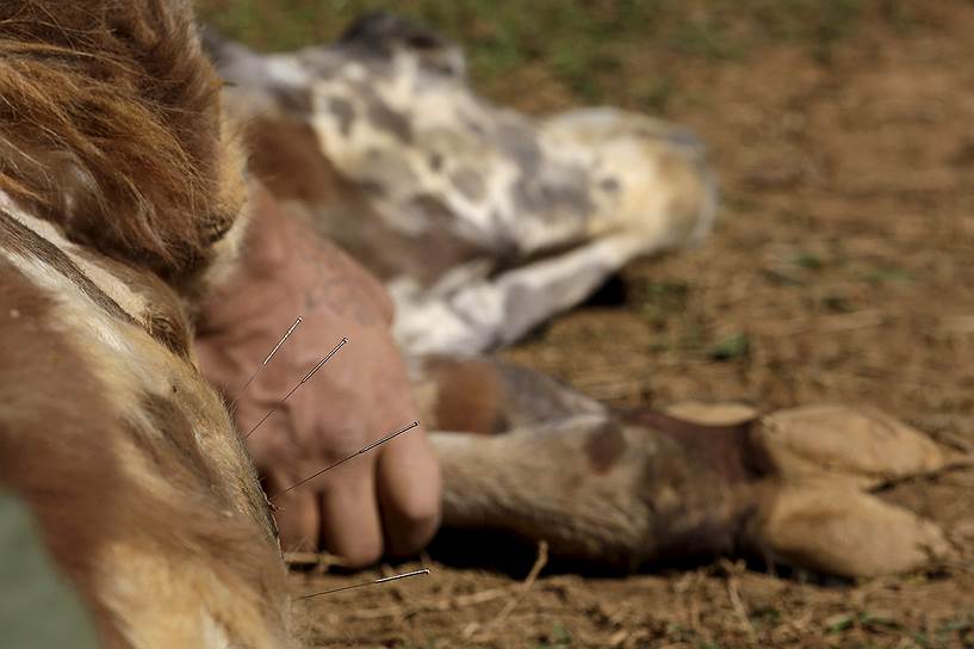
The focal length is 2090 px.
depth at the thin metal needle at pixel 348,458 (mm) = 531
